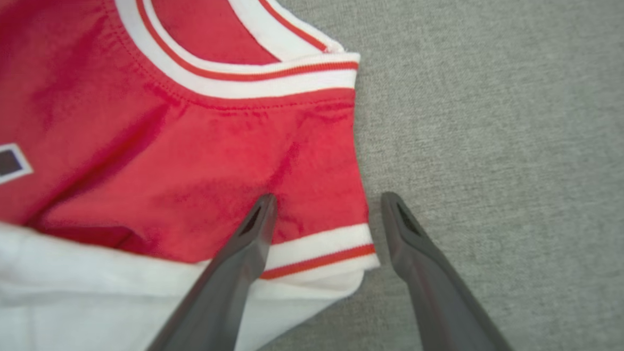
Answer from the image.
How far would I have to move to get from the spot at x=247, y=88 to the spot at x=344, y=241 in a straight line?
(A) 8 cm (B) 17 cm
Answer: A
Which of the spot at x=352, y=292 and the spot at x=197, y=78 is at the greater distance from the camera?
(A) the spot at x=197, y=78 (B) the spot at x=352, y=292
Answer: A
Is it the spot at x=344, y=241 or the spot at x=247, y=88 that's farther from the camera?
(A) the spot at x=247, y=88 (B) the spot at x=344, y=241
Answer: A
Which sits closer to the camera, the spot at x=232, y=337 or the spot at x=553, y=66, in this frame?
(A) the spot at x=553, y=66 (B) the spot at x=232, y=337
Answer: B
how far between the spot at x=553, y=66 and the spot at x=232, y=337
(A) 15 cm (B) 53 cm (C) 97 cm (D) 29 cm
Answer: A
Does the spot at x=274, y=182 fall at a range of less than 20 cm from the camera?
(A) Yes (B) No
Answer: A
